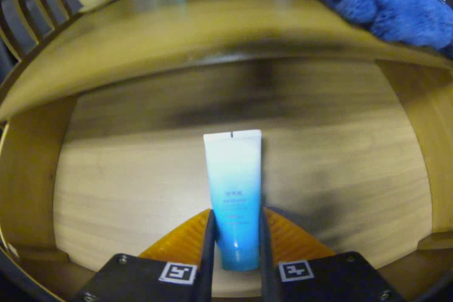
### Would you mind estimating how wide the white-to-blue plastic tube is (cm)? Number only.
3.4

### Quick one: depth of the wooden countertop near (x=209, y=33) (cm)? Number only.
10.5

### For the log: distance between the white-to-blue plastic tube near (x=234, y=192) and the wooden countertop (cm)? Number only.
11.7

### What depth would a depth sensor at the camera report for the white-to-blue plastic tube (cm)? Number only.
12.7

